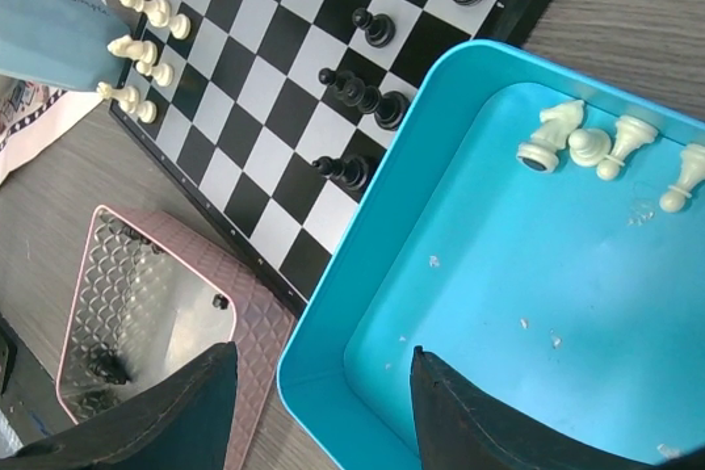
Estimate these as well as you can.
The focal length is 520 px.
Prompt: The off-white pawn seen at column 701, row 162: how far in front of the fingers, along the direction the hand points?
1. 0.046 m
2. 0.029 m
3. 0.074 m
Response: 3. 0.074 m

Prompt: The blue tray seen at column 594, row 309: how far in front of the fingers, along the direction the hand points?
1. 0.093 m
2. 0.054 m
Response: 2. 0.054 m

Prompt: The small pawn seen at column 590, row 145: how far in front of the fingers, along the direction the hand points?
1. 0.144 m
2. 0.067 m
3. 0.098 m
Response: 3. 0.098 m

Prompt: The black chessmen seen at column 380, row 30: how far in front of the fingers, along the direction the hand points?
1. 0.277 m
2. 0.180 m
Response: 2. 0.180 m

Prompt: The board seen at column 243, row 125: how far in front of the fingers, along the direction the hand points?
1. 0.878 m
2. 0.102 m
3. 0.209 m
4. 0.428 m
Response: 3. 0.209 m

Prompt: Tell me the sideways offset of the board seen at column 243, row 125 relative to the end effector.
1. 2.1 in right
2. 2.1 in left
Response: 2. 2.1 in left

